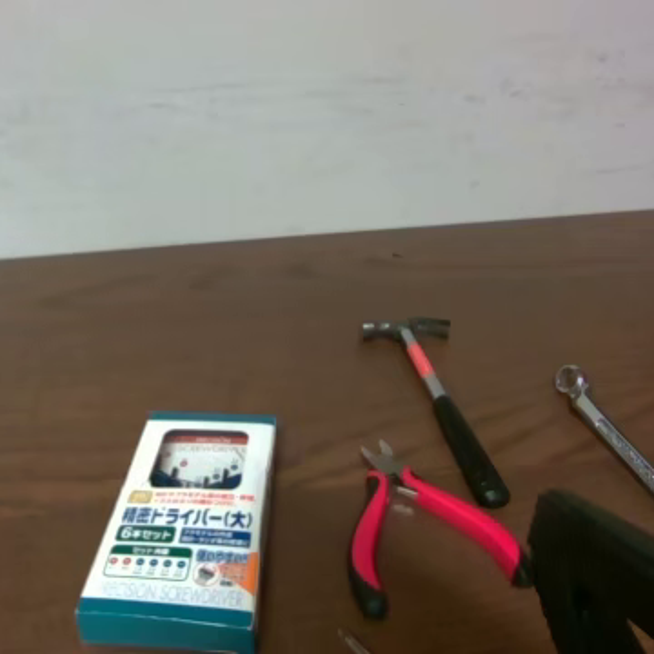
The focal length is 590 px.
<question>Where does the slim chrome offset wrench at column 571, row 384 sit laterally compared with the fingertips? Use cm. A rough figure will do.</question>
<answer>right by 22</answer>
<question>Relative to my gripper, is the box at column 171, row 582 on the left or the right?</question>
<answer>left</answer>
<question>On the wrist camera, does the arm need to shift up or down to be pointed dead at the box?</question>
<answer>down</answer>
